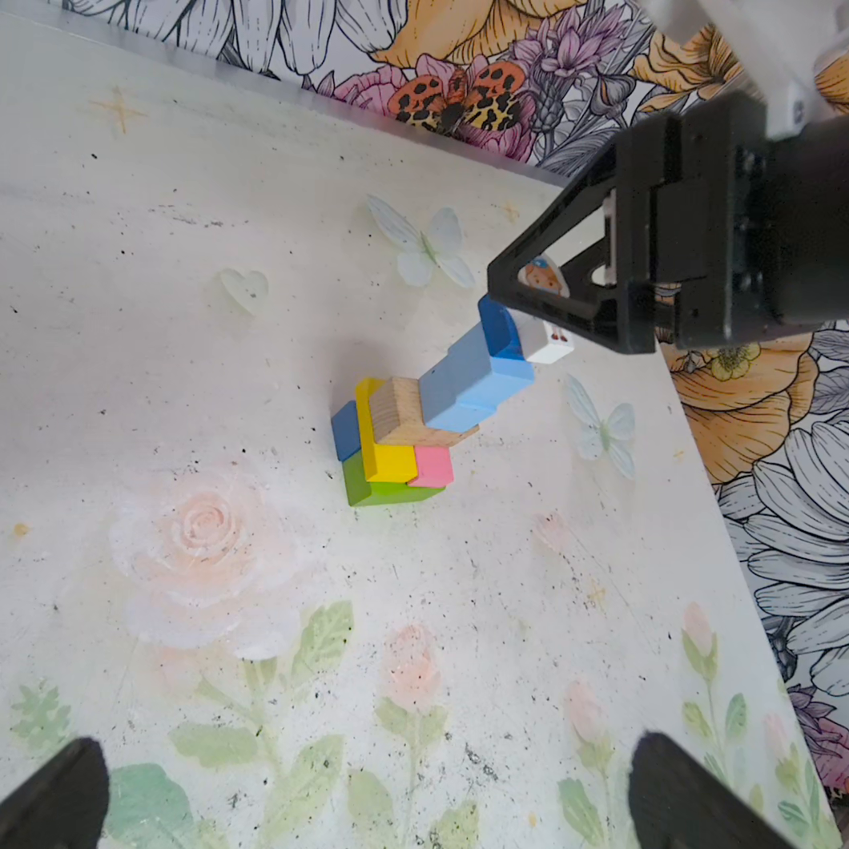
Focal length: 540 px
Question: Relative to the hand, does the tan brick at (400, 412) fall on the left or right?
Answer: right

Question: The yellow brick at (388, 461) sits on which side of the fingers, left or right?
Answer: right

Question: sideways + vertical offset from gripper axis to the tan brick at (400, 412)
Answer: right by 0.7 in, down by 1.0 in

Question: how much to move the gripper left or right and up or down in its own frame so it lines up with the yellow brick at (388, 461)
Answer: right by 0.5 in, down by 2.3 in

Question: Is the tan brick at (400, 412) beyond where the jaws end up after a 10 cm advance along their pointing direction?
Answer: yes

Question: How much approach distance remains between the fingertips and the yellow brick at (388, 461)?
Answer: 9.1 in

